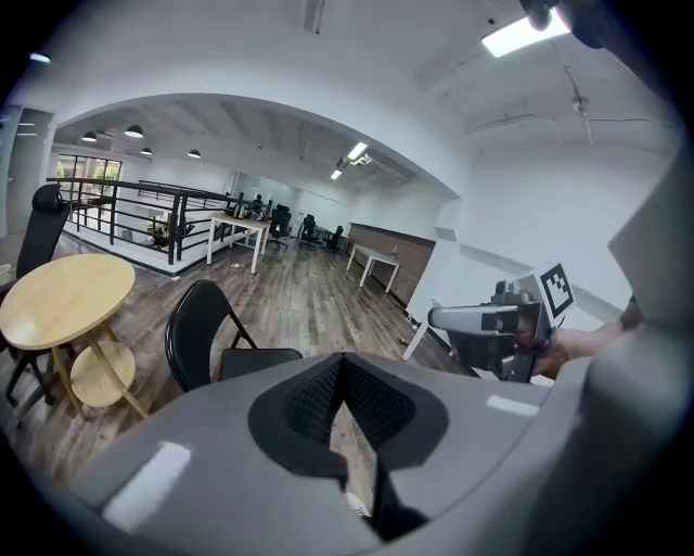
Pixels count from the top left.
Q: Distance from camera: which is greater, the spot at pixel (259, 229) or the spot at pixel (361, 125)?
A: The spot at pixel (259, 229) is more distant.
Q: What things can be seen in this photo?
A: Tables, chairs, a railing, ceiling lights, a hand, a gripper and a square marker
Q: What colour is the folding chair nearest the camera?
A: Black
Q: Between the chair at (206, 342) and the spot at pixel (352, 240), how far is it? [meters]
A: Just about 6.00 m.
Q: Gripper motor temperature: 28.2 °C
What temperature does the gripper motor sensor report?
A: The gripper motor temperature is 28.2 °C.
Q: farther from camera: the chair at (206, 342) or the spot at pixel (243, 333)?
A: Looks like the spot at pixel (243, 333).
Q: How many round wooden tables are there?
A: One
Q: The spot at pixel (337, 253) to the spot at pixel (361, 125), how far? [meters]
A: My estimate is 4.79 m.
